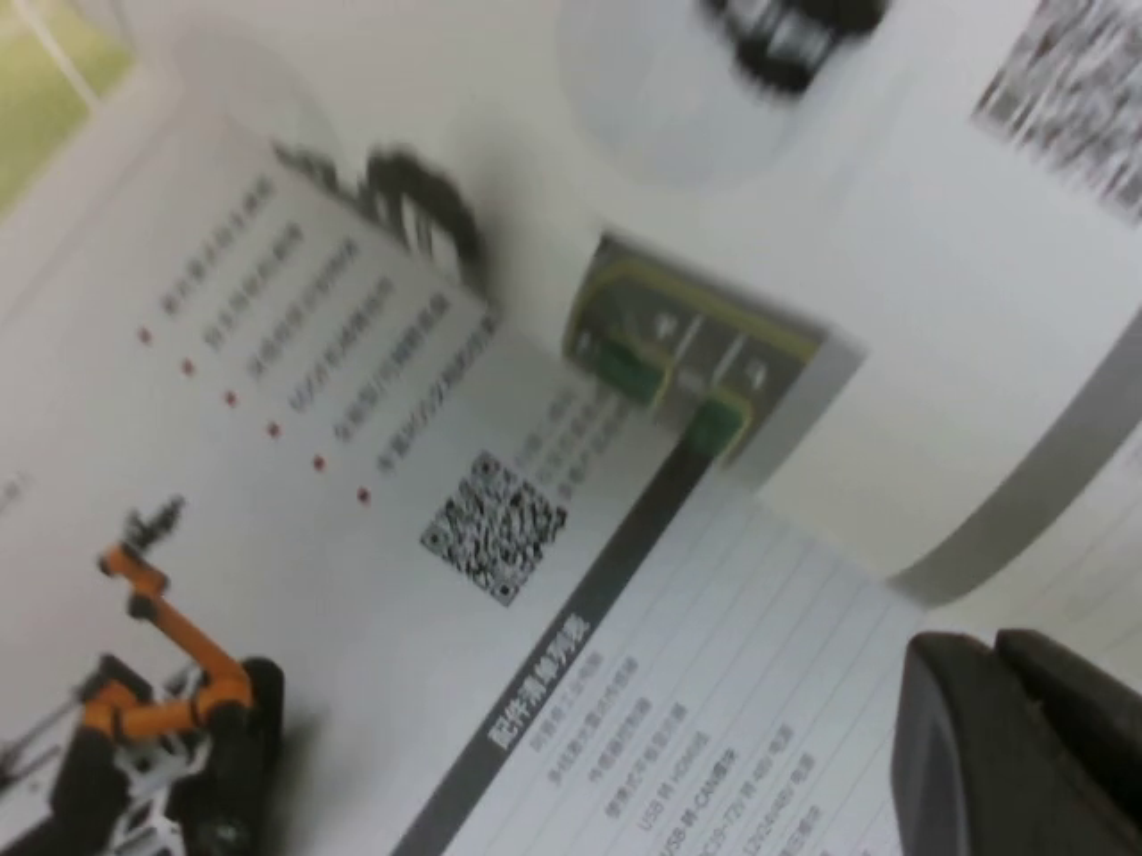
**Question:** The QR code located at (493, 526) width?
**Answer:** 2.2 centimeters.

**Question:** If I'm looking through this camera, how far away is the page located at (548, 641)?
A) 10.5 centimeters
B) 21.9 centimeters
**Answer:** B

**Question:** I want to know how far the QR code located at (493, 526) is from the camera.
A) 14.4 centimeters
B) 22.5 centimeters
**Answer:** B

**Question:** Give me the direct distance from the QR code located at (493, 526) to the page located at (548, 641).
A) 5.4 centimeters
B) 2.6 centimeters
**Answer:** B

